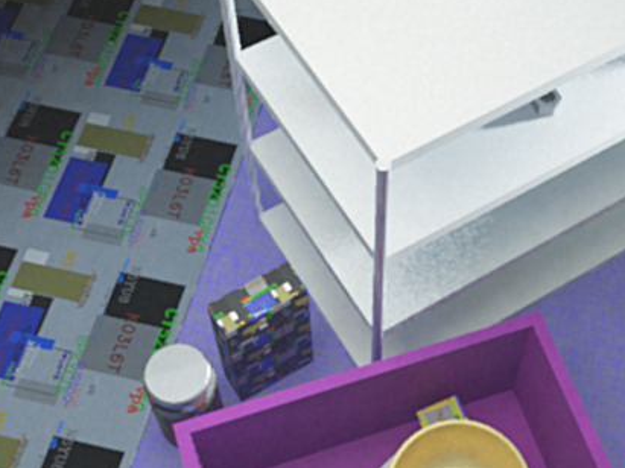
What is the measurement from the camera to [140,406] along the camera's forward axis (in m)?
2.198

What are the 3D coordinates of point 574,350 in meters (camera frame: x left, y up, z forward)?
(-0.305, -0.136, 1.260)

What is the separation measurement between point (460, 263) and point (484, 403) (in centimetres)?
19.1

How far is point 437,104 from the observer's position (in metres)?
0.864

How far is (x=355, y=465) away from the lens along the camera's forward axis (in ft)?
3.928

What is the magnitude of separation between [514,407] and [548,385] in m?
0.135

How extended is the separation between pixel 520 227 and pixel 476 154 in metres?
0.164

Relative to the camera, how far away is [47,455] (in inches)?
84.83

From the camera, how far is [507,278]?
1.293m

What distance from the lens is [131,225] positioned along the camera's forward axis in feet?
7.918

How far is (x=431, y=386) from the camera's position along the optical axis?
1146 millimetres

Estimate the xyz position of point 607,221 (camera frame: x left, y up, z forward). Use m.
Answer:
(-0.364, 0.016, 1.329)

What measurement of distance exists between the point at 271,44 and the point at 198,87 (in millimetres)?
1531

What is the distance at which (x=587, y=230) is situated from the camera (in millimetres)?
1323
